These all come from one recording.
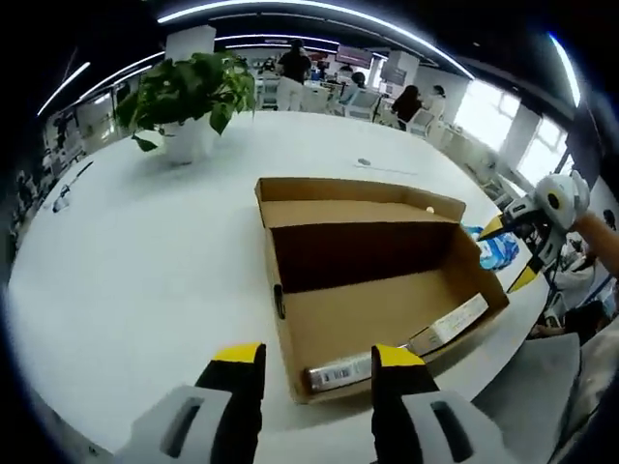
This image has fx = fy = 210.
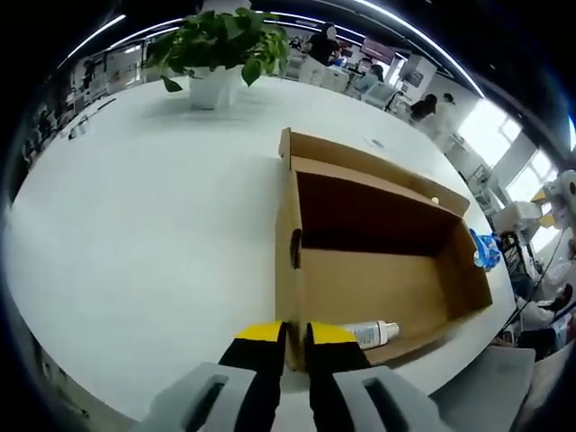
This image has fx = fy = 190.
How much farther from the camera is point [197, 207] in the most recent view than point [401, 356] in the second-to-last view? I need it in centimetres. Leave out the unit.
12.7

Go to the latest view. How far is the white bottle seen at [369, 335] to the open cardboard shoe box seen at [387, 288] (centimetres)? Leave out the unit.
8.6

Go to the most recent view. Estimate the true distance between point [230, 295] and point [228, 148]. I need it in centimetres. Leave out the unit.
25.1

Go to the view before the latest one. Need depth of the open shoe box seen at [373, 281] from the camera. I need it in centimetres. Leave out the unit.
27.6

